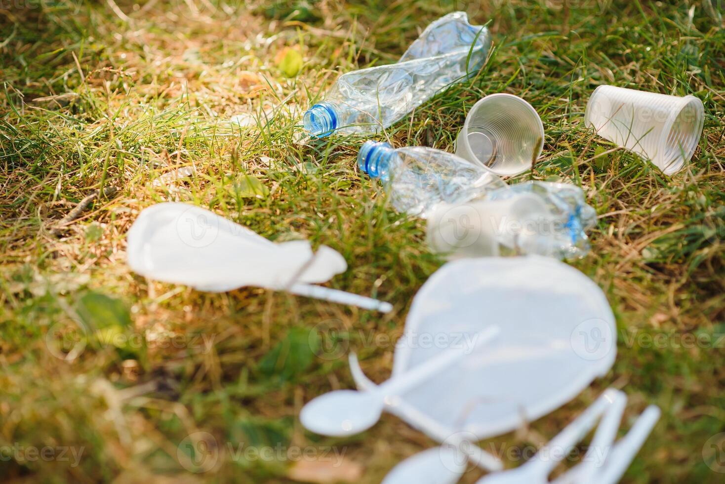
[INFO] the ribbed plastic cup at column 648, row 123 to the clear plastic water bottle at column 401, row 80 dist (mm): 217
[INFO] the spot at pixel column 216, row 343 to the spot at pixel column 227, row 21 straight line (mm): 481
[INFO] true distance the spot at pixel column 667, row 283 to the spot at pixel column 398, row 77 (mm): 302
